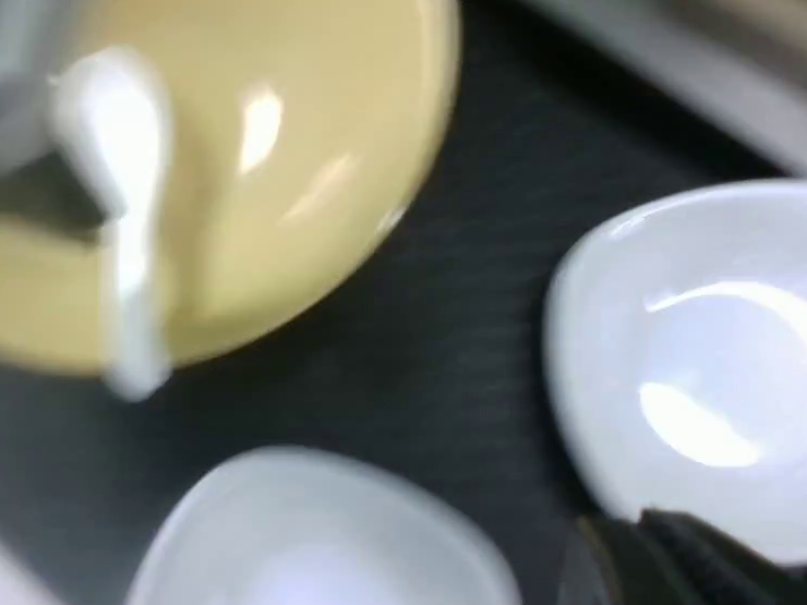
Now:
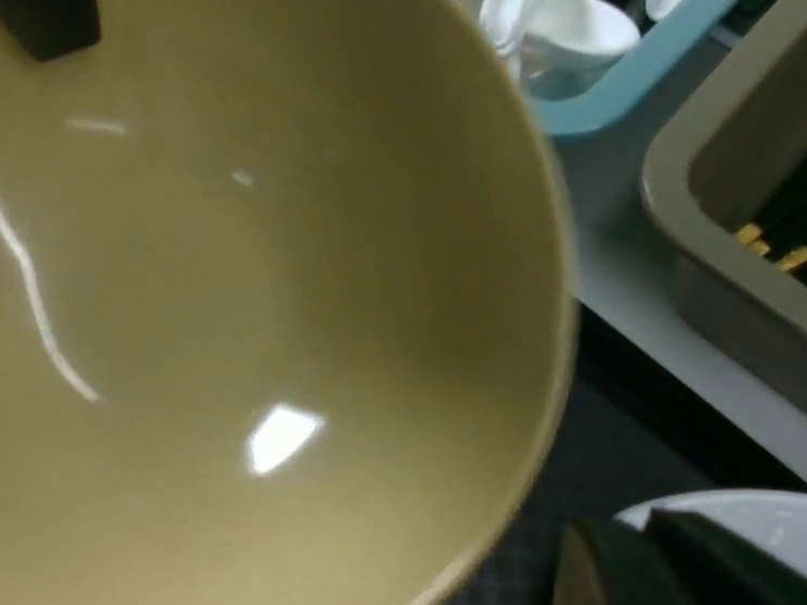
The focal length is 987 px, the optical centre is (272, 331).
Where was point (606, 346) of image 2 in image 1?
[587, 47]
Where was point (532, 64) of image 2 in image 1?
out of view
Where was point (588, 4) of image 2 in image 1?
out of view
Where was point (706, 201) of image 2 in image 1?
out of view
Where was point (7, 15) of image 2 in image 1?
out of view
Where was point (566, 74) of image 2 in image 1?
out of view
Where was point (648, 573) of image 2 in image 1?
on the gripper
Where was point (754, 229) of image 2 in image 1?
out of view
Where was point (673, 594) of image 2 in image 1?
on the gripper
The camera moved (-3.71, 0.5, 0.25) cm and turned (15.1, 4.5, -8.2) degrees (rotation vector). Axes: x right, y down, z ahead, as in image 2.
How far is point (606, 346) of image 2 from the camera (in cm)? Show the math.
Match in image 1: (587, 47)
Lens distortion: small
With the camera's turn undone = (587, 47) rotated by (-15.1, -4.5, 8.2) degrees = (511, 356)
Shift in x = 511 - 606 = -95 px
Pixels from centre = 511 - 272 = 239 px
Depth = (focal length × move right - pixels from centre × move ahead) / shift = (987 × (-3.71) - 239 × 0.25) / (-95) = (-3661.77 - 59.75) / (-95) = -3721.52 / (-95) = 39.2 cm
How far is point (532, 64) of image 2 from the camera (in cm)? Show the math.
Match in image 1: out of view, so can't triangulate
Depth ≈ 38.2 cm
